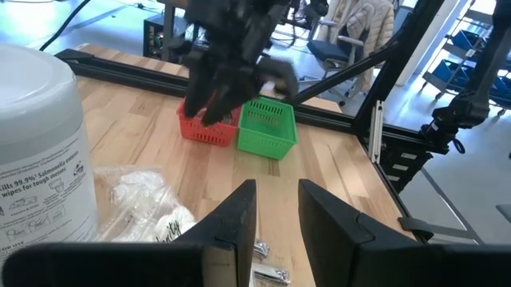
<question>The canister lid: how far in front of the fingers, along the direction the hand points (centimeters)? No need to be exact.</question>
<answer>The canister lid is 4 centimetres ahead.</answer>
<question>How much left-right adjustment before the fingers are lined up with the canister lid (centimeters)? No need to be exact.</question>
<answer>13 centimetres to the left, approximately.</answer>
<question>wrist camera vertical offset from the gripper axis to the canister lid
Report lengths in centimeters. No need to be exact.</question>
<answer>Roughly 3 centimetres up.</answer>
